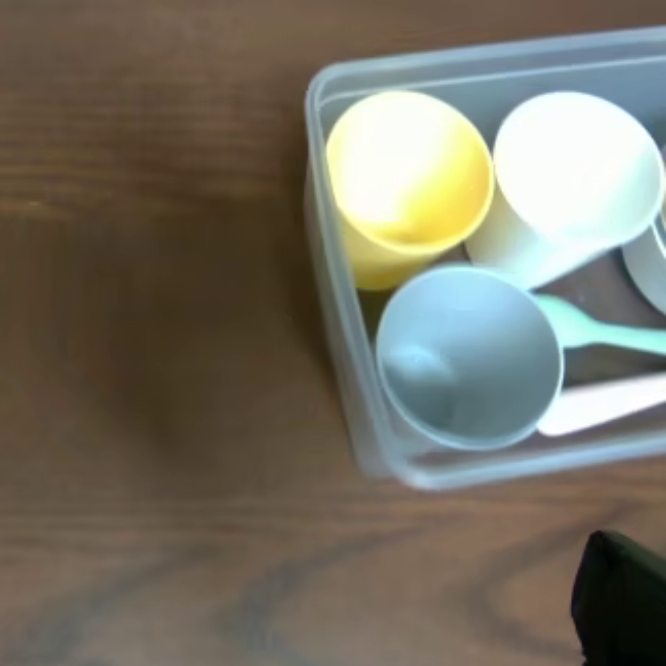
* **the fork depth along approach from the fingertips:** 22.2 cm
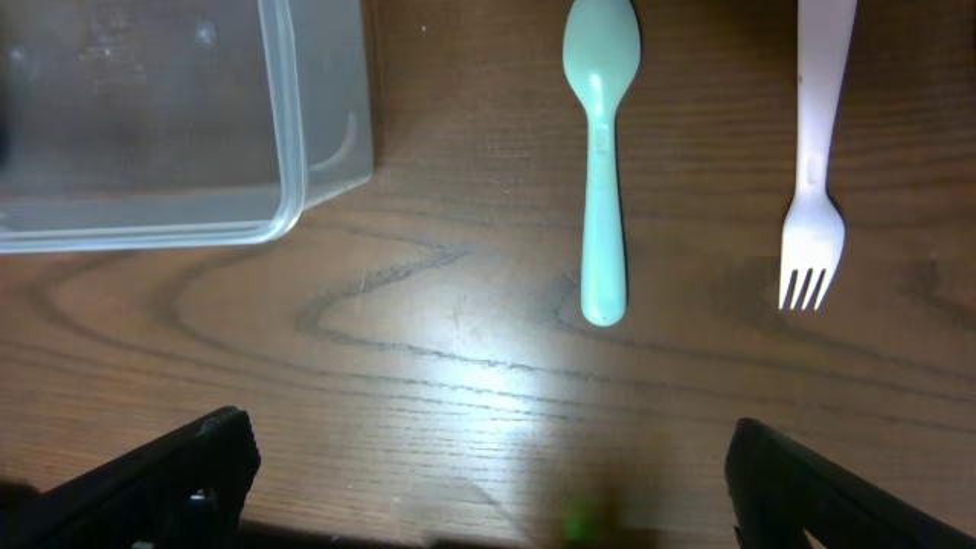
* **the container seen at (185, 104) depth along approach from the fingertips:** 20.5 cm
